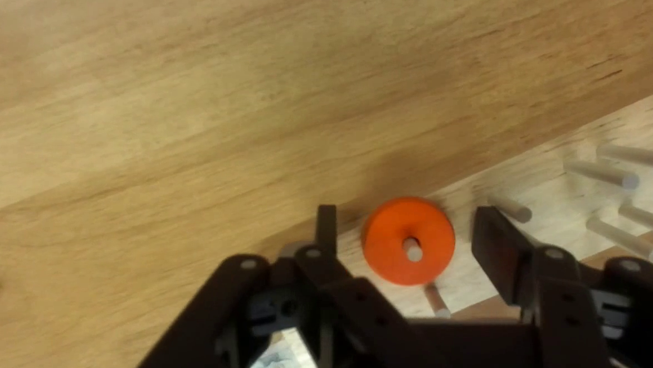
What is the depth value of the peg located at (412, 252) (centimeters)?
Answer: 15.4 centimeters
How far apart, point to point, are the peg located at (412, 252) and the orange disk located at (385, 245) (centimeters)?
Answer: 1.2 centimeters
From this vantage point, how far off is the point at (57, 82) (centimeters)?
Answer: 17.6 centimeters
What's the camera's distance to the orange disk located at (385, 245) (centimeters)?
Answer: 16.1 centimeters
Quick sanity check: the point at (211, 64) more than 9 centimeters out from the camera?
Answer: yes
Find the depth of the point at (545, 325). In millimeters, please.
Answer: 85 millimeters
